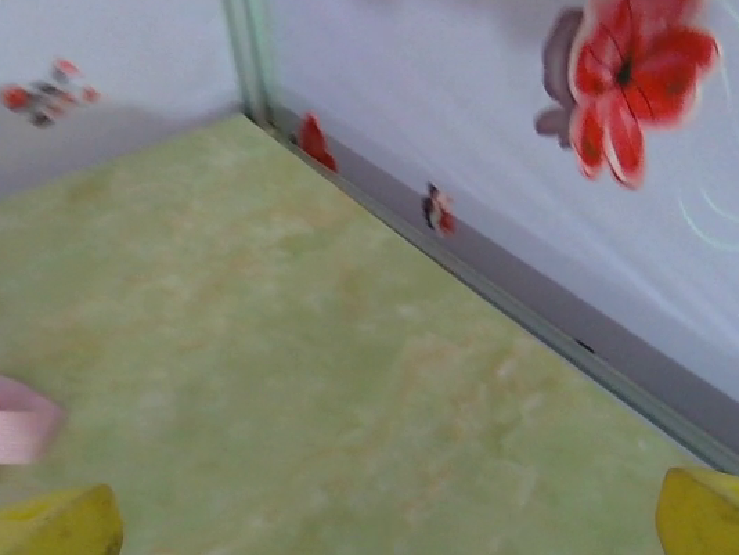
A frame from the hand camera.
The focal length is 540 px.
Q1. If I'm looking through this camera, how far away is point <372, 469> in centimetres? Roughly is fine. Just the number.
A1. 26

Q2. If I'm looking through this camera, how far away is point <552, 443> in centimetres? Roughly is fine. Just the number.
A2. 27

Q3. If I'm looking through this camera, how far away is point <31, 277> in centimetres? Roughly is fine. Just the number.
A3. 37

Q4. If I'm looking through this camera, how far away is point <730, 425> in centimetres? Roughly is fine. Just the number.
A4. 30

Q5. If I'm looking through this camera, how far away is point <150, 115> in centimetres? Roughly is fine. Just the number.
A5. 51

Q6. If I'm looking through this camera, how far away is point <641, 526> in centimetres? Roughly is fine. Just the number.
A6. 24

Q7. distance camera point <3, 363>
Measure in centimetres. Roughly is fine. Just the number.
A7. 32

Q8. How far from point <31, 277> is point <3, 363> in centimetres? Roughly is fine. Just the number.
A8. 8

